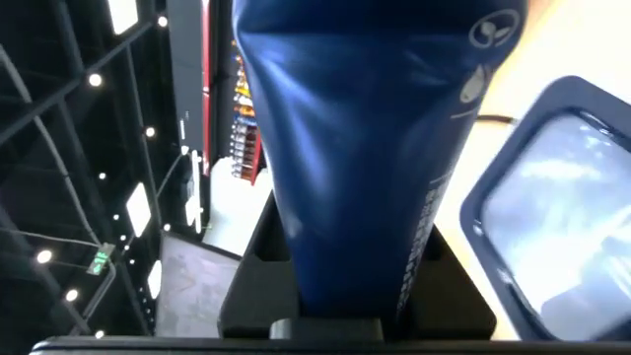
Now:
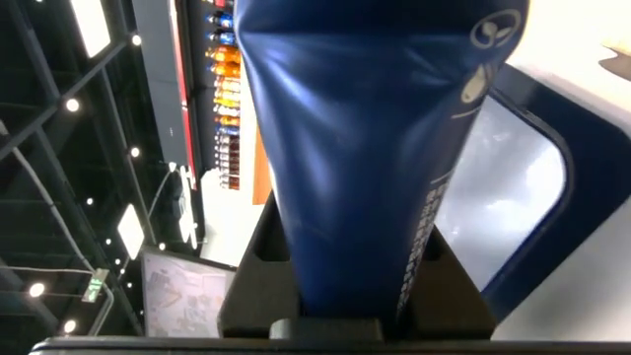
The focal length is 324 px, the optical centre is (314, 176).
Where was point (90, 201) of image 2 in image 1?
[102, 176]
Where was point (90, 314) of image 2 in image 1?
[92, 285]
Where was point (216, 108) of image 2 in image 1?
[237, 98]
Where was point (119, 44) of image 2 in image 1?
[146, 24]
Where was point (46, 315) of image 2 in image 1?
[51, 281]
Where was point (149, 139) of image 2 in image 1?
[165, 121]
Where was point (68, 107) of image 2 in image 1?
[91, 82]
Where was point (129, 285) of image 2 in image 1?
[132, 262]
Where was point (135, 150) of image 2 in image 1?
[150, 130]
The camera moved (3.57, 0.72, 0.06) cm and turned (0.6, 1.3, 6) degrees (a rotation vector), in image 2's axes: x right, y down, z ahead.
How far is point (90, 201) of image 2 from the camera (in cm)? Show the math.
In image 1: (102, 176)
Lens distortion: small
Without the rotation = (102, 176) rotated by (-0.6, -1.3, -6) degrees = (93, 202)
Parallax in x = 93 − 90 = 3 px, too small to triangulate
Depth by eye ≈ 352.9 cm
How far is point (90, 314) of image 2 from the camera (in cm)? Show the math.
In image 1: (92, 285)
Lens distortion: small
Without the rotation = (92, 285) rotated by (-0.6, -1.3, -6) degrees = (93, 314)
Parallax in x = 93 − 90 = 3 px, too small to triangulate
Depth by eye ≈ 352.4 cm
